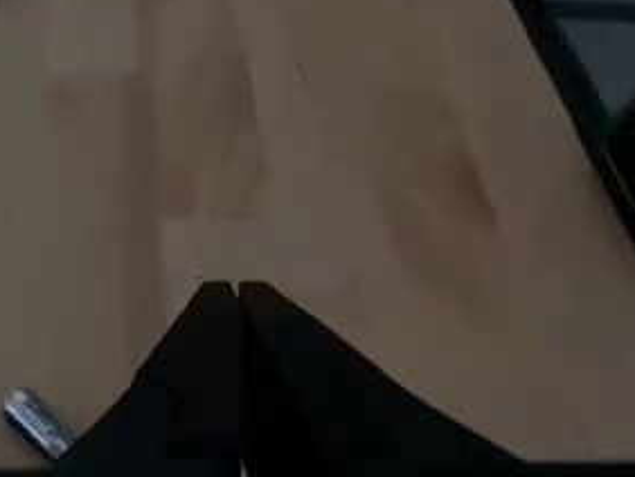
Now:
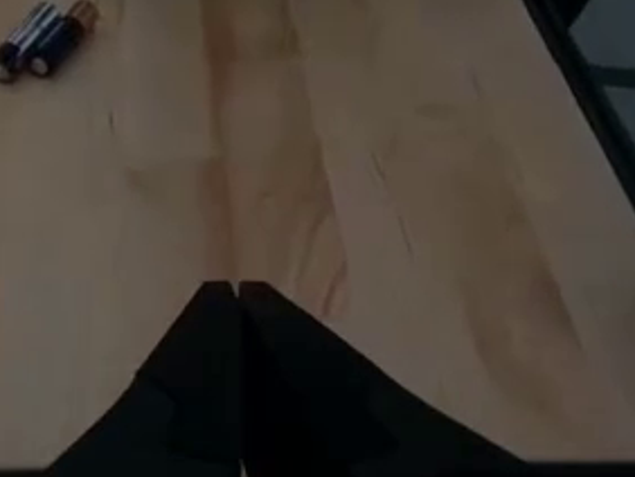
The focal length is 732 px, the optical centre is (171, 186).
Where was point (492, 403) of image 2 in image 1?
[406, 290]
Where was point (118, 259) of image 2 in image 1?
[38, 169]
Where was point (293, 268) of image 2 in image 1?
[213, 171]
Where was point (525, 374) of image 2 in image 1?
[442, 262]
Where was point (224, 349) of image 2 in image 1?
on the gripper
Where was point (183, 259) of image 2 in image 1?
[103, 167]
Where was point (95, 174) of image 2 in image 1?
[19, 91]
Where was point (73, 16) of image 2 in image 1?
out of view
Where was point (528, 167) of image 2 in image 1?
[457, 69]
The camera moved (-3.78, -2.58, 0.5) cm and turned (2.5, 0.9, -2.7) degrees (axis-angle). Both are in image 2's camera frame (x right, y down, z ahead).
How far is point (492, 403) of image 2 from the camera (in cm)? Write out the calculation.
In image 1: (406, 290)
Lens distortion: small
Corrected for the turn = (406, 290) rotated by (-2.5, -0.9, 2.7) degrees = (389, 333)
Parallax in x = 389 − 492 = -103 px
Pixels from centre = 389 − 171 = 218 px
Depth = (focal length × move right − pixels from centre × move ahead) ÷ parallax = (732 × (-3.78) − 218 × 0.5) ÷ (-103) = (-2766.96 − 109) ÷ (-103) = -2875.96 ÷ (-103) = 27.9 cm
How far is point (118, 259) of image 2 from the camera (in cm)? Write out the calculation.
In image 1: (38, 169)
Lens distortion: small
Corrected for the turn = (38, 169) rotated by (-2.5, -0.9, 2.7) degrees = (26, 194)
Parallax in x = 26 − 118 = -92 px
Pixels from centre = 26 − 171 = -145 px
Depth = (focal length × move right − pixels from centre × move ahead) ÷ parallax = (732 × (-3.78) − (-145) × 0.5) ÷ (-92) = (-2766.96 − (-72.5)) ÷ (-92) = -2694.46 ÷ (-92) = 29.3 cm
